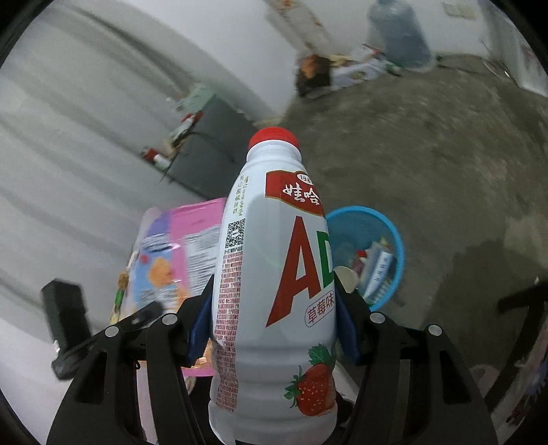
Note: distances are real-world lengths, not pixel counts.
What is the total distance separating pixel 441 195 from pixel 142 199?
4.714 ft

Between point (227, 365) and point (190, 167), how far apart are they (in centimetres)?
117.3

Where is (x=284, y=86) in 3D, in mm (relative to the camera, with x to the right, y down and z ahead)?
(88, -958, 1208)

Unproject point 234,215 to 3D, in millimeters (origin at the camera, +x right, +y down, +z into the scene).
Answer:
(-18, -5, 104)

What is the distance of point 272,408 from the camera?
0.06 meters

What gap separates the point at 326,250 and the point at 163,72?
61.91 inches

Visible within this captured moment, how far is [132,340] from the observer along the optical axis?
63 mm

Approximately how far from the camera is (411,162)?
23.19 inches

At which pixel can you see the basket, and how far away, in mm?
(394, 240), 363 mm

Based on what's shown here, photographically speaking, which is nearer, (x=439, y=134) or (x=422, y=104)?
(x=439, y=134)

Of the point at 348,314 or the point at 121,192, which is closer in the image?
the point at 348,314

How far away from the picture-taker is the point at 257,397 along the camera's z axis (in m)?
0.07

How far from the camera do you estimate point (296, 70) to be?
114.7 cm

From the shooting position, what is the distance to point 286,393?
2.57 inches

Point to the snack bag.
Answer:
[178,260]

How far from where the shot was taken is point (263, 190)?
10.4 centimetres

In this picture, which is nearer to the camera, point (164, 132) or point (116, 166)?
point (116, 166)

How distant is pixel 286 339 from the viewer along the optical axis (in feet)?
0.24

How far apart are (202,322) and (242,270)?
1.15 inches
